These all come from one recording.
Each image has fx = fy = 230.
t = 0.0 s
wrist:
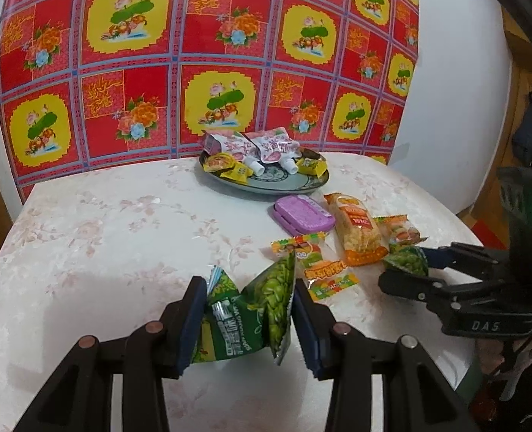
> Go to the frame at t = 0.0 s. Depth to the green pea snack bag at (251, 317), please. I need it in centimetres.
9.4 centimeters
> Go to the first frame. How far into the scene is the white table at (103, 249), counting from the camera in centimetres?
16.0 centimeters
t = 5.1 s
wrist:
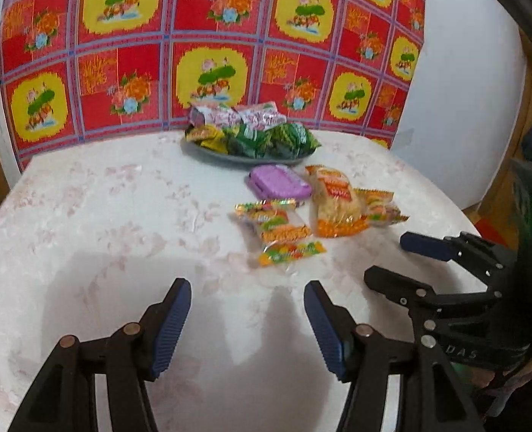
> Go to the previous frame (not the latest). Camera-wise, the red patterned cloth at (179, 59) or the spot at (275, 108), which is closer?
the red patterned cloth at (179, 59)
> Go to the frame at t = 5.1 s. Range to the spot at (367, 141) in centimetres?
41.3 centimeters
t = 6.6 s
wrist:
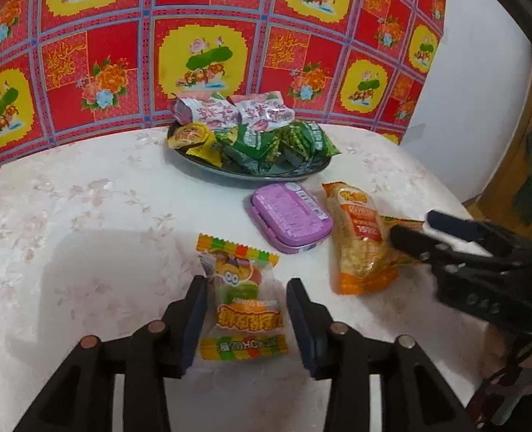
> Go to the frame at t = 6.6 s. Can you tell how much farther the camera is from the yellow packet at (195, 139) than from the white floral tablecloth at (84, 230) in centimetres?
6.1 centimeters
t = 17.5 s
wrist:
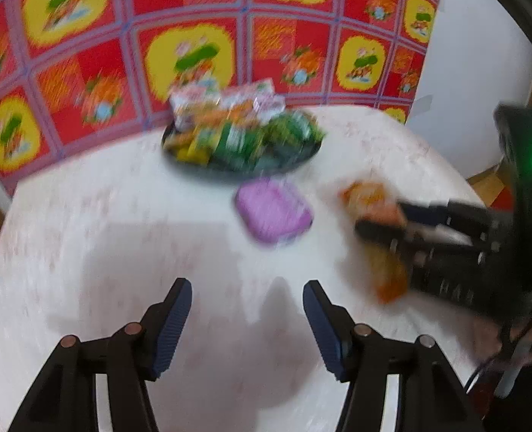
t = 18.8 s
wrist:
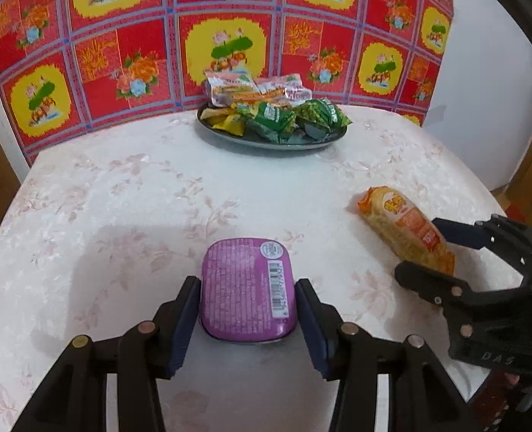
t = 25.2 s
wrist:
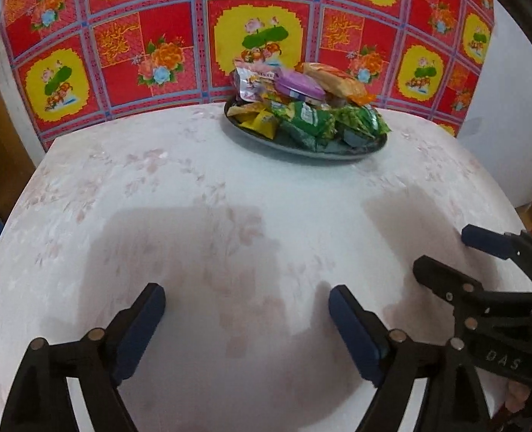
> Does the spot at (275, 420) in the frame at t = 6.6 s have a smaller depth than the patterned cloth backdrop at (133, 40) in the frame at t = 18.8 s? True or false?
true
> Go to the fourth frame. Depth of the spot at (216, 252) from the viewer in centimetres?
16.0 centimeters
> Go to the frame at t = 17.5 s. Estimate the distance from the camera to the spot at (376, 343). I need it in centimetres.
6.5 centimeters
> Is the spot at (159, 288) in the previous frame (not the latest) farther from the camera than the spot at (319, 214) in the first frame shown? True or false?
false
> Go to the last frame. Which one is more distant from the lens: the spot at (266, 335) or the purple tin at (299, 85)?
the purple tin at (299, 85)
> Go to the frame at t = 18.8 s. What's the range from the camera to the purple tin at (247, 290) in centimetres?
10.6 centimeters
